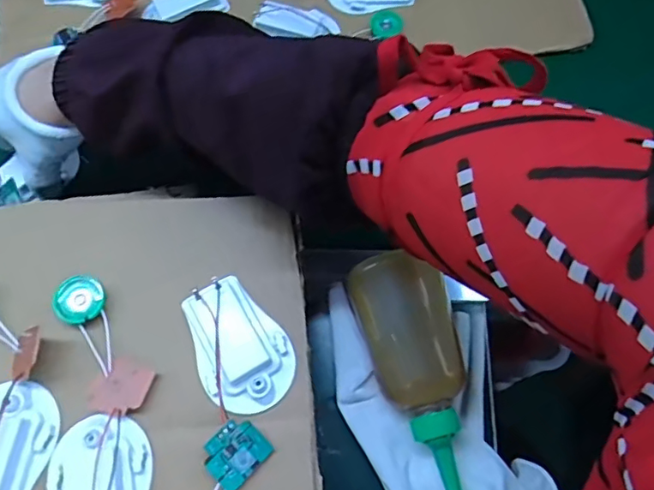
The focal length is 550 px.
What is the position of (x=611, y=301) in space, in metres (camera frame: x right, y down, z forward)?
(0.094, 0.019, 0.179)

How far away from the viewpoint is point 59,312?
1.073 ft

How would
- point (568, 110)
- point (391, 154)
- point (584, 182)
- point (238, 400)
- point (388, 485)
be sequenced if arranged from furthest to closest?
1. point (388, 485)
2. point (238, 400)
3. point (391, 154)
4. point (568, 110)
5. point (584, 182)

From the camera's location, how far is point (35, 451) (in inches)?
11.90

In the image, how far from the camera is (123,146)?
14.02 inches

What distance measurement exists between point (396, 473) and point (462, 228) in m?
0.196

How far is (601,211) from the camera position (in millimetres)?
182

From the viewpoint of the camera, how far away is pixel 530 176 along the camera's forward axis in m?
0.205

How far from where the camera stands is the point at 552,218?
0.641ft

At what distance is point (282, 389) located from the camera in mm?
317

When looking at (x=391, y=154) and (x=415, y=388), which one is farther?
(x=415, y=388)

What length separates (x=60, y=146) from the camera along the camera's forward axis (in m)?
0.397

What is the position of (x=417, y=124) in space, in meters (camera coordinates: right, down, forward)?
(0.040, -0.054, 0.243)

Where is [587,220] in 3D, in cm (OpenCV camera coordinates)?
(8.9, -0.8, 18.5)

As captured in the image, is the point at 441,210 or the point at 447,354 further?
the point at 447,354

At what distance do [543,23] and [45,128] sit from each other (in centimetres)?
45.1

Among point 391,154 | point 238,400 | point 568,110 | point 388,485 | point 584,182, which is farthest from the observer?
point 388,485

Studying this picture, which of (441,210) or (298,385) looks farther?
(298,385)

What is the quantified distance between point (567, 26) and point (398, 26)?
16.3cm

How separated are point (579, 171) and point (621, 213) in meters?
0.023

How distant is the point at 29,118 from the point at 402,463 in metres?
0.340

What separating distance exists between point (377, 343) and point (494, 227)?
16.1cm

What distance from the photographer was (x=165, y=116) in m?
0.321
